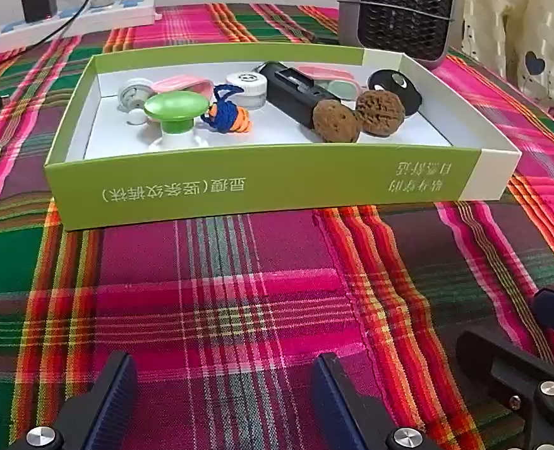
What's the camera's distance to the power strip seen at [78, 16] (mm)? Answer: ~379 millimeters
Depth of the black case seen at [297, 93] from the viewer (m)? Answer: ~0.236 meters
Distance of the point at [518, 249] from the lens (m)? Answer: ~0.183 meters
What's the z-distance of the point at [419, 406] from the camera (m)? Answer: ~0.117 meters
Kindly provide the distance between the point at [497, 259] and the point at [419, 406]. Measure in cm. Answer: ~9.7 centimeters
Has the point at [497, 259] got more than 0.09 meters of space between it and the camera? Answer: yep
